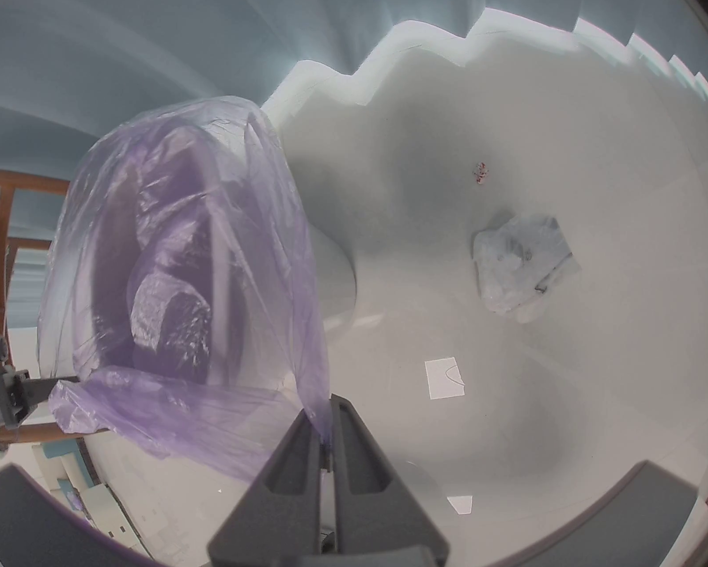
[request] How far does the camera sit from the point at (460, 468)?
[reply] Roughly 25.0 centimeters.
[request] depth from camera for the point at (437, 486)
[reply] The point at (437, 486) sits about 25.4 centimeters away.
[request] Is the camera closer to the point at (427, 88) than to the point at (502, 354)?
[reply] no
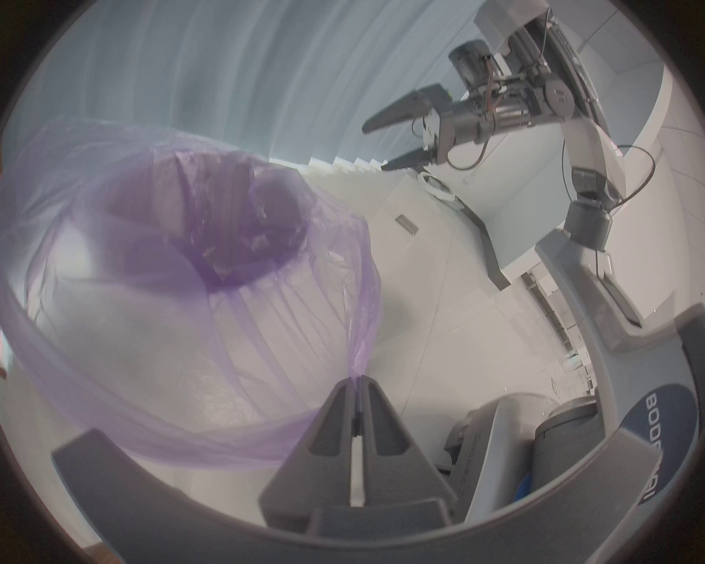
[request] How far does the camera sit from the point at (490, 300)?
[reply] Roughly 88.4 centimeters.
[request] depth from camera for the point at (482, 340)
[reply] The point at (482, 340) sits about 65.1 centimeters away.
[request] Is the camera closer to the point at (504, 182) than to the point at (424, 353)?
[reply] no
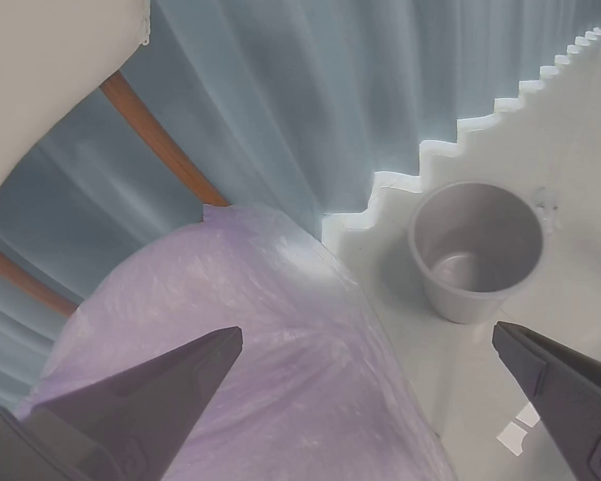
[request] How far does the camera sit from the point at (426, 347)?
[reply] Roughly 54.1 centimeters.
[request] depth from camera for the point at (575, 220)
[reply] The point at (575, 220) sits about 48.0 centimeters away.
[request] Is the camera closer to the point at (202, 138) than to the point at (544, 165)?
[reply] yes
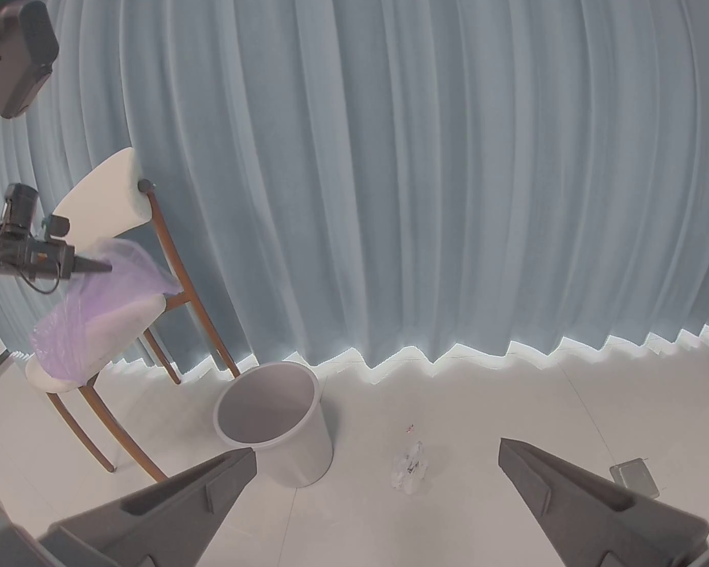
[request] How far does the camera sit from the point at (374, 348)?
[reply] Roughly 81.7 centimeters.
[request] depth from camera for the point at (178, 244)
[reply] The point at (178, 244) sits about 75.8 centimeters away.
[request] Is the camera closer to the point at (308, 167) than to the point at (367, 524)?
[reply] no
